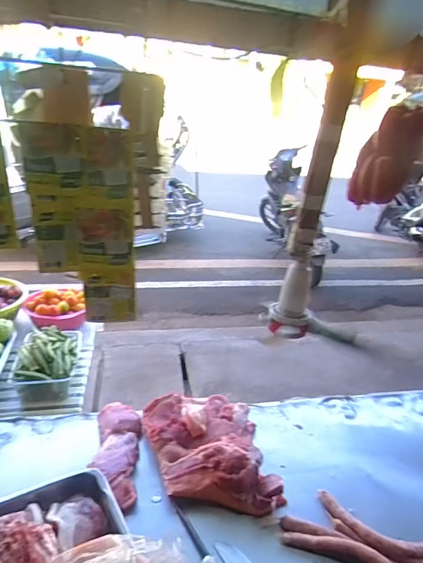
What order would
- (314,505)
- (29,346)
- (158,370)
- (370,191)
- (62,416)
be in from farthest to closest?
(158,370) → (29,346) → (62,416) → (314,505) → (370,191)

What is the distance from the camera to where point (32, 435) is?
0.984m

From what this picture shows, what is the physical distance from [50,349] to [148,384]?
1270 mm

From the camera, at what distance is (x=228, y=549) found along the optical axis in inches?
30.04

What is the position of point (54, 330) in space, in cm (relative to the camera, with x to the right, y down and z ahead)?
(-48.4, 15.4, 126.5)

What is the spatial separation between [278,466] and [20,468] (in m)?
0.588

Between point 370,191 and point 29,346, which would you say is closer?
point 370,191

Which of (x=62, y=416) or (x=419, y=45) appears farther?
(x=62, y=416)

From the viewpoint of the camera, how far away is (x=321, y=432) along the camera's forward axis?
1063mm

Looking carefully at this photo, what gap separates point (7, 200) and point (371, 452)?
3.209ft

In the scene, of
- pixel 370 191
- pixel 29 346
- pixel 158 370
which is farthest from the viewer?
pixel 158 370

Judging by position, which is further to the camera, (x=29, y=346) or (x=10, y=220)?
(x=29, y=346)

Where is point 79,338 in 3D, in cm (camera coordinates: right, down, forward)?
(-40.9, 18.0, 126.7)

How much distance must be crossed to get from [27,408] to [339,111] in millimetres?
1036

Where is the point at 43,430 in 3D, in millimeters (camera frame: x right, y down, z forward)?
(-412, 368, 996)

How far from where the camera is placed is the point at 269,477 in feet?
2.842

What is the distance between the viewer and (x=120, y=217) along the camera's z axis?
650 millimetres

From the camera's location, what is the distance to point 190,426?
928mm

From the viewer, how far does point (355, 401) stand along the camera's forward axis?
117.9 centimetres

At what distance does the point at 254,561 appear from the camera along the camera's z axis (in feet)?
2.452

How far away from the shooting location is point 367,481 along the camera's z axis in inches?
37.30

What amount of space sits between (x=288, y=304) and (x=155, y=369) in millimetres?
1789

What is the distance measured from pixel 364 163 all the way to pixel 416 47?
205 mm
